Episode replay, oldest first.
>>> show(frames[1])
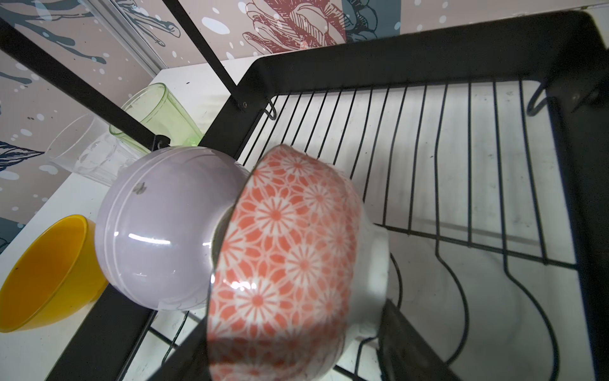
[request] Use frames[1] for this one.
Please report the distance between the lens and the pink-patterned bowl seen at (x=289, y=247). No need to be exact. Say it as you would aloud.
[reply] Seven centimetres.
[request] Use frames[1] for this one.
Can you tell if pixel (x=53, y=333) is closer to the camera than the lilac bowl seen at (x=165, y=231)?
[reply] Nope.
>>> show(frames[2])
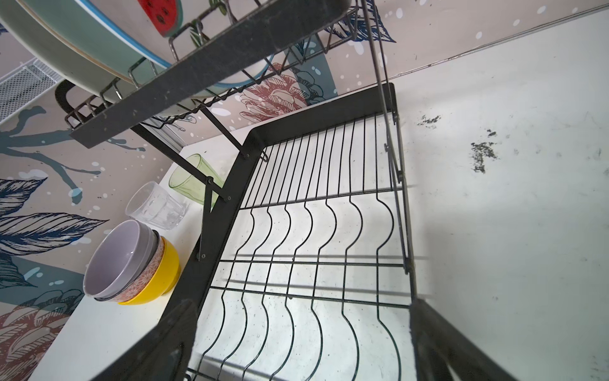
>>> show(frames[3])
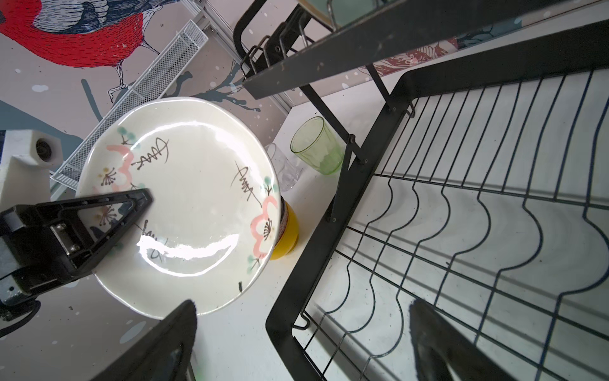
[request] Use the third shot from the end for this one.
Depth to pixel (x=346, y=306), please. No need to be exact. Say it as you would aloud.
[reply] Seven centimetres.
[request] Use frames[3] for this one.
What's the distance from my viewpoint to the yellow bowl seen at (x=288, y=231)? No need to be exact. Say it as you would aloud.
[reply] Thirty-seven centimetres.
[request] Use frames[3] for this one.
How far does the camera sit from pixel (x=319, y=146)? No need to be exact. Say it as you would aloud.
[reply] Thirty-eight centimetres.
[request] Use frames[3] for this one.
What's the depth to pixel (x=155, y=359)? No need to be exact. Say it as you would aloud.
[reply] Seven centimetres.
